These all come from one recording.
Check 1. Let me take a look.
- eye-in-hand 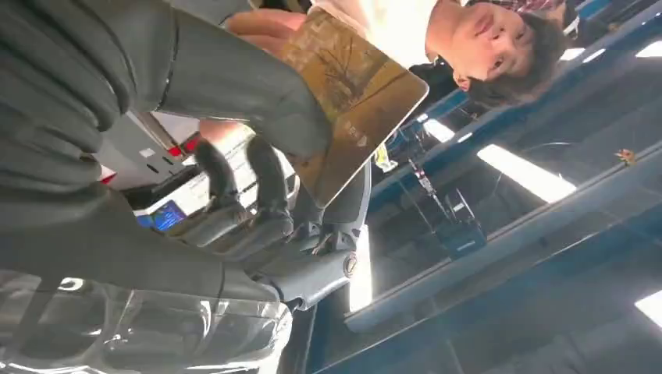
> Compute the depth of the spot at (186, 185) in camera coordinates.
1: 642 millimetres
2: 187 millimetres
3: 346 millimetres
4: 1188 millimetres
4
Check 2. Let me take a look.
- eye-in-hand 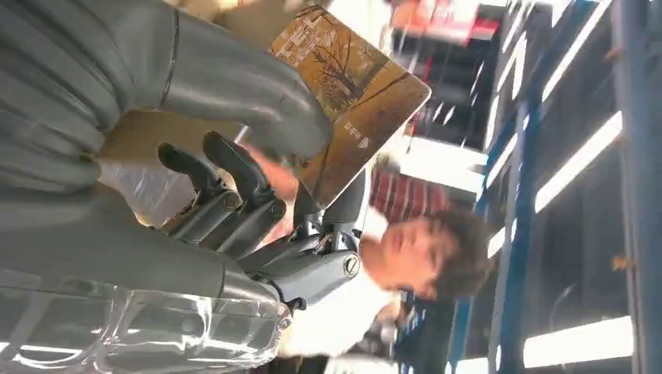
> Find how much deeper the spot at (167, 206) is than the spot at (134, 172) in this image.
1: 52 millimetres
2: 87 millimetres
2
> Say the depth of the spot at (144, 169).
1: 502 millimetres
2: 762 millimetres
1
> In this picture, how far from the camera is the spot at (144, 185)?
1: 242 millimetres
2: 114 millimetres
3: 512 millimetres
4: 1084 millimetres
3
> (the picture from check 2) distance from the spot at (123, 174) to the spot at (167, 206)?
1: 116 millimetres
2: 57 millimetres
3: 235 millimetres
1
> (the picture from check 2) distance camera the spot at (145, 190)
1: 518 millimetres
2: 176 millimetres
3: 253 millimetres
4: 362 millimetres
1
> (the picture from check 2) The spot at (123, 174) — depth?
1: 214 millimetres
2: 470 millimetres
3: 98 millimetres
2
